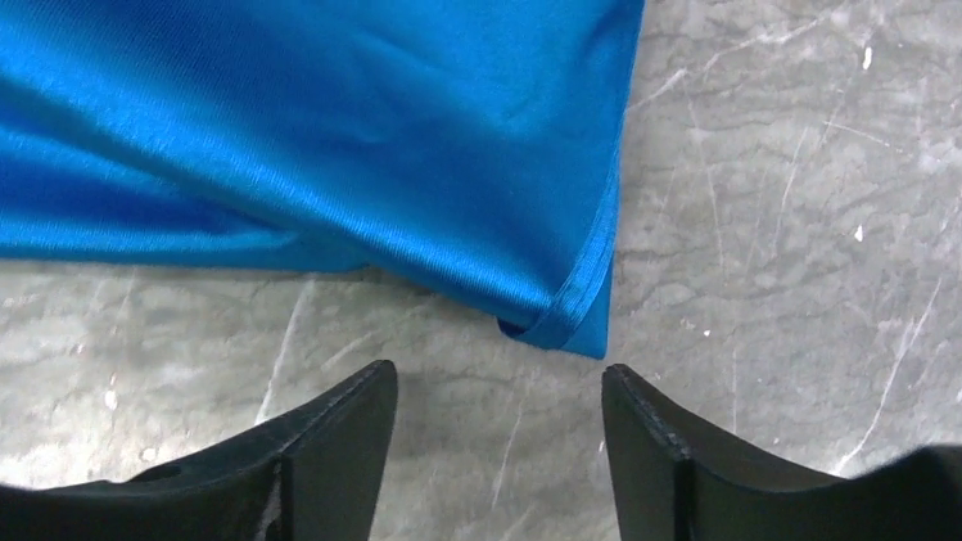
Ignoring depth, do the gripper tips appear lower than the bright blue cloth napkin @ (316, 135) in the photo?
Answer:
Yes.
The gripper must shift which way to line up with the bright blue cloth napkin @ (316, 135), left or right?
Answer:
Confirmed: left.
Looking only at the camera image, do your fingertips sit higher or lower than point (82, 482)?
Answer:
The fingertips are higher in the camera image.
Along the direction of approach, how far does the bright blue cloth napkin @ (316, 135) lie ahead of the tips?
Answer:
46 millimeters more.
